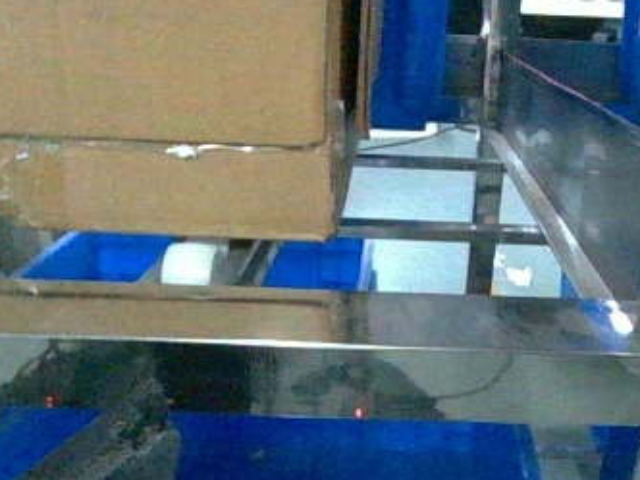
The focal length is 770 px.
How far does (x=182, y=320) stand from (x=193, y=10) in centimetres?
12.7

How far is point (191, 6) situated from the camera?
328mm

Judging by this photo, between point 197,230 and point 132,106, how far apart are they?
6.1cm

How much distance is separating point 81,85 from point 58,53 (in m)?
0.016

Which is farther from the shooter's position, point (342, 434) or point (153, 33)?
point (342, 434)

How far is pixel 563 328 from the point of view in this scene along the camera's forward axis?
0.303 meters

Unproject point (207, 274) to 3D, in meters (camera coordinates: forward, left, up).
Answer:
(0.345, 0.048, -0.015)

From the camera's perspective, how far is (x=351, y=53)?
372 millimetres

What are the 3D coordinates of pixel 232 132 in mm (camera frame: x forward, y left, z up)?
(344, 37, 47)

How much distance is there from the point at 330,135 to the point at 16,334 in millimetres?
148

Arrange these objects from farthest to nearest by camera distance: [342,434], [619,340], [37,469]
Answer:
1. [342,434]
2. [619,340]
3. [37,469]

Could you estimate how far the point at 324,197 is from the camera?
0.351m

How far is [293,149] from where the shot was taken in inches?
13.58

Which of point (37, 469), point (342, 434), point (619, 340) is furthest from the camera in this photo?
point (342, 434)

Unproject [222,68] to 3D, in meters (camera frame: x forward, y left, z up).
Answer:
(0.335, 0.040, 0.073)

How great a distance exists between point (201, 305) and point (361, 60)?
5.37 inches

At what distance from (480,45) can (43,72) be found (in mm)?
718

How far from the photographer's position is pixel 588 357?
11.36 inches

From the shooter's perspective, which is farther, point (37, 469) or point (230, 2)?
point (230, 2)

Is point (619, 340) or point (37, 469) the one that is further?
point (619, 340)

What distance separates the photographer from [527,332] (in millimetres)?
301

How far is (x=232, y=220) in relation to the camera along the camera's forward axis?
1.179 ft

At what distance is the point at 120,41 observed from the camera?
336mm
